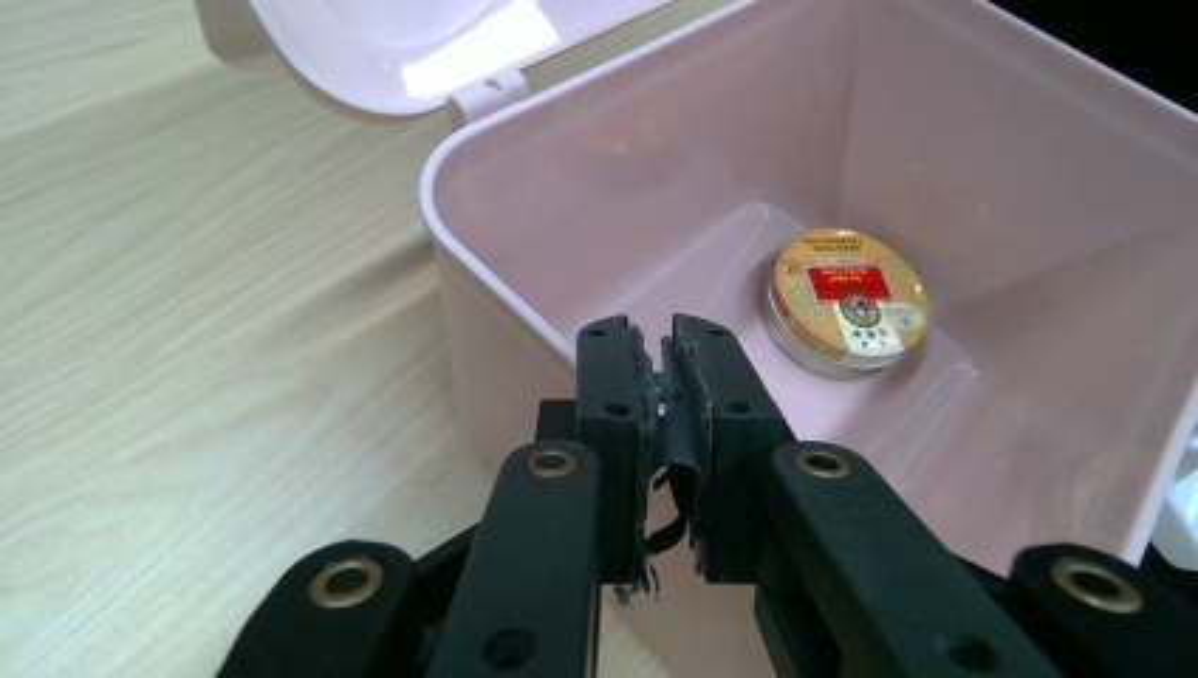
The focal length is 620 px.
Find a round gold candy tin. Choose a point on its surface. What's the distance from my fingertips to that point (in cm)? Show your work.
Where the fingertips would meet: at (651, 379), depth: about 11.4 cm
Round gold candy tin: at (846, 300), depth: about 26.8 cm
Forward = object depth - fingertip depth = 26.8 - 11.4 = 15.4 cm
Right of the fingertips: about 9.9 cm
Down from the fingertips: about -2.4 cm
Distance = sqrt(forward^2 + right^2 + down^2) = sqrt(15.4^2 + 9.9^2 + (-2.4)^2) = 18.5 cm
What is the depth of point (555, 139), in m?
0.177
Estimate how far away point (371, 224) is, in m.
0.286
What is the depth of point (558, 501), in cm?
6.6
